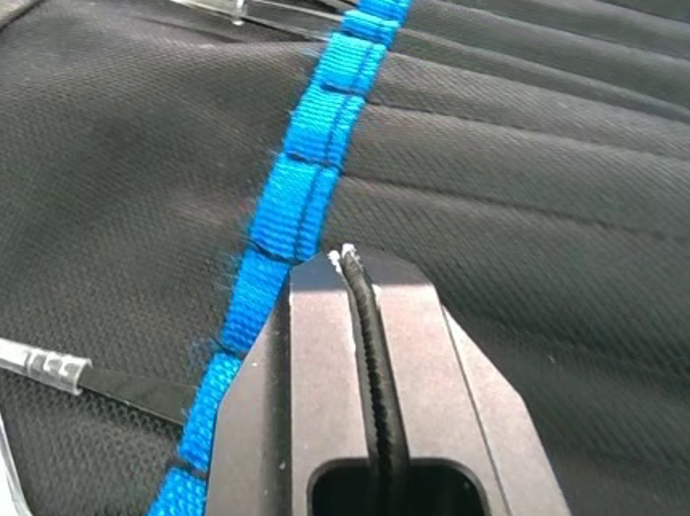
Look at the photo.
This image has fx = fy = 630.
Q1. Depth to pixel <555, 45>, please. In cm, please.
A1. 16.5 cm

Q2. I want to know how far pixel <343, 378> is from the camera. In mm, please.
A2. 67 mm

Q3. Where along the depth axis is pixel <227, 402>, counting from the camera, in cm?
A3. 6.8 cm

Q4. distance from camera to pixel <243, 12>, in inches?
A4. 6.1 in

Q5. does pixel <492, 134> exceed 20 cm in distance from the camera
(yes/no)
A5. no

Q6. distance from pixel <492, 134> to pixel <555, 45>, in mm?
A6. 54 mm

